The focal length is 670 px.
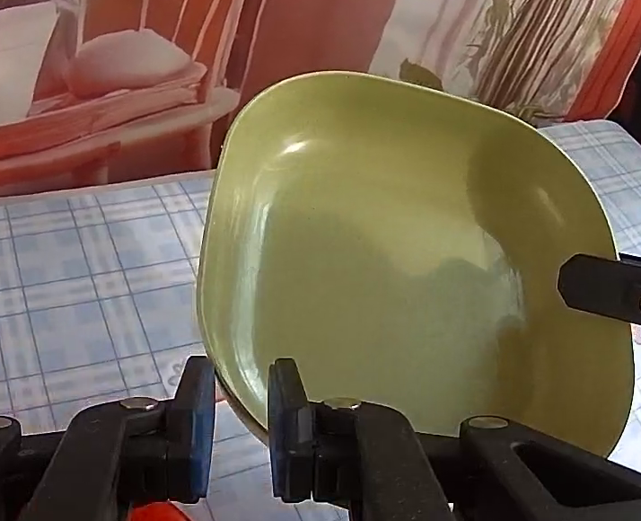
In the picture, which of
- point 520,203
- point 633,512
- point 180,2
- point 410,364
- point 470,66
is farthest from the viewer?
point 470,66

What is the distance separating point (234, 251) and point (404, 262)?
62 millimetres

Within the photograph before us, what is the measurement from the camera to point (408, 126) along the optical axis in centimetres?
24.0

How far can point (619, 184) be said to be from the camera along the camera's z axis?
0.503m

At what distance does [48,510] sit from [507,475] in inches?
2.22

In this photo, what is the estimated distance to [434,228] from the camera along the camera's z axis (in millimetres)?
238

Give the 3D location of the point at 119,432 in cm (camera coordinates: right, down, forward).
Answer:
(-2.8, 2.5, 9.1)

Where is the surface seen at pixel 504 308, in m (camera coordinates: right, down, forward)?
(0.067, 0.018, 0.238)

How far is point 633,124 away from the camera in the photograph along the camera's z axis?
835mm

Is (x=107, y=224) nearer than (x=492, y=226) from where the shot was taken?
No

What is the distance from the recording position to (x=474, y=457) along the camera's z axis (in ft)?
0.303

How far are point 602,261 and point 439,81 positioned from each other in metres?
0.408

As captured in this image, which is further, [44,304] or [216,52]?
[216,52]

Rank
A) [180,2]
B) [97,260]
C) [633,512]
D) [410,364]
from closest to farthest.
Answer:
1. [633,512]
2. [410,364]
3. [97,260]
4. [180,2]

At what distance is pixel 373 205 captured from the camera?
0.231 meters

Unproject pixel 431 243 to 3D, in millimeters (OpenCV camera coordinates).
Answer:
(39, -6, 235)

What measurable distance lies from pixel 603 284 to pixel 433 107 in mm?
88

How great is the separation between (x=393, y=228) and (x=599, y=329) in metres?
0.083

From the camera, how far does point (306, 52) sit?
0.503 m

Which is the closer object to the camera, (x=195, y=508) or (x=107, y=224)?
(x=195, y=508)

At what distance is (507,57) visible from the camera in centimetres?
60.8

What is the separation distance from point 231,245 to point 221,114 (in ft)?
1.095

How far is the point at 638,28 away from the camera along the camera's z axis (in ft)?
2.162
